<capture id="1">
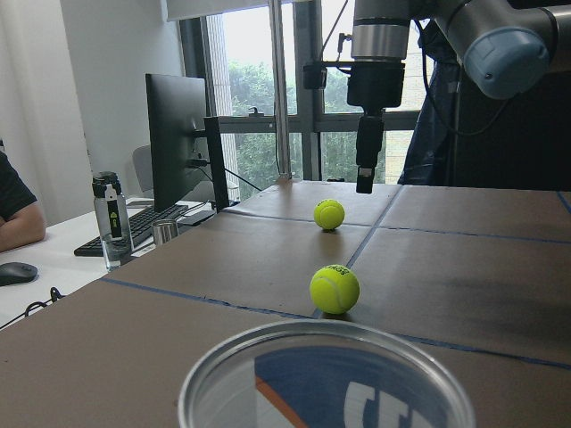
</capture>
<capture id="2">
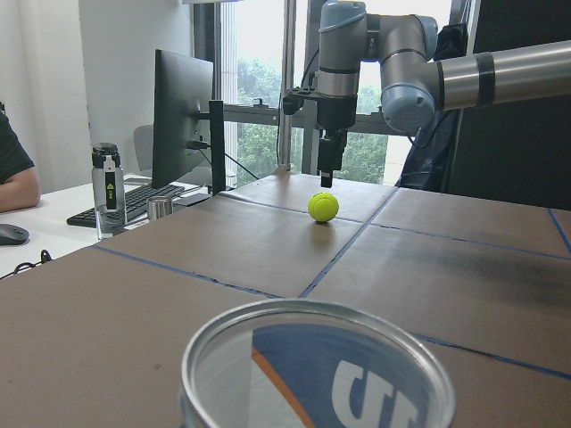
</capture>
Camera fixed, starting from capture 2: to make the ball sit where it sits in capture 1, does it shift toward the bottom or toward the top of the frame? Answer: toward the bottom
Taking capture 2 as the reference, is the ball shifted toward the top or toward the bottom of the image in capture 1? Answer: toward the bottom
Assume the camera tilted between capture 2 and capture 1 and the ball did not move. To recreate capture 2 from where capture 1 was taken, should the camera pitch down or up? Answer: down
